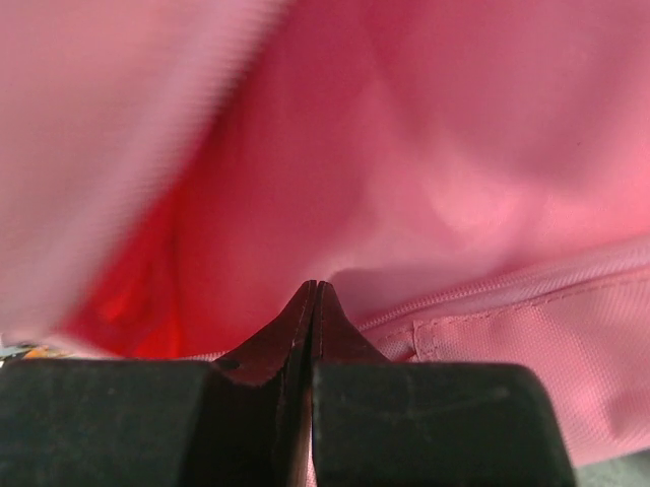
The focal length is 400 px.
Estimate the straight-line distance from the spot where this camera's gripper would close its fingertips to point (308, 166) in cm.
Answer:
4.8

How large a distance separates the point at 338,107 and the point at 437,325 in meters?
0.086

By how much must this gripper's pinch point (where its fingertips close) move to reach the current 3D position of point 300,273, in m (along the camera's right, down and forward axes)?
(-0.008, -0.006, 0.008)

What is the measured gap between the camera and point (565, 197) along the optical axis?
0.117 m

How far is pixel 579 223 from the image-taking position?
0.380 feet

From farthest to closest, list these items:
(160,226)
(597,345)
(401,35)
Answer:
1. (160,226)
2. (401,35)
3. (597,345)

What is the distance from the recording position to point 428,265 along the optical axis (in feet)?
0.435

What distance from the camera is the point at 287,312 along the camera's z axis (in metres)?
0.108

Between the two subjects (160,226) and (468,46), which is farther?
(160,226)

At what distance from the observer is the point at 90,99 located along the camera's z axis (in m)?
0.113

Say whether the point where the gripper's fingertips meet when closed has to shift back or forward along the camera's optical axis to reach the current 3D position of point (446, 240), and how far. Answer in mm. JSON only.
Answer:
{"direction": "back", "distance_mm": 19}

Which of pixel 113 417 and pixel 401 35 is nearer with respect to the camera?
pixel 113 417

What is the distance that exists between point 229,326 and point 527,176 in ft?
0.424

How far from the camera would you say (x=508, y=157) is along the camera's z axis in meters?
0.123

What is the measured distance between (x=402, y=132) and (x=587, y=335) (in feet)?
0.278

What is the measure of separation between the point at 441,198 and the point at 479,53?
0.046 metres

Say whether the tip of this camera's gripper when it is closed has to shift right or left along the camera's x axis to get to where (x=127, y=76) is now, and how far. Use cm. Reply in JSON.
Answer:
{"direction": "left", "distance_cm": 5.5}

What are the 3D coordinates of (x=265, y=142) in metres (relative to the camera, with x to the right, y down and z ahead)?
(-0.027, -0.040, 0.161)

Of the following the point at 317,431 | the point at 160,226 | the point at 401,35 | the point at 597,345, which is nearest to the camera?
the point at 317,431

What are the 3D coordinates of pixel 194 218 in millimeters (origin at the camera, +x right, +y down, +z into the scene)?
(-62, -10, 177)

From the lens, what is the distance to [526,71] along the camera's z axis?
11.7 centimetres

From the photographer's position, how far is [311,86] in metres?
0.151

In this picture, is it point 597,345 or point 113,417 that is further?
point 597,345

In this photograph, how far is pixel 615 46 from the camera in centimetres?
10.6

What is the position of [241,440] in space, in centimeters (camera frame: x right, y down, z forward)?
(-1.0, 2.3, 4.5)

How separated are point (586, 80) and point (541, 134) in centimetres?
1.8
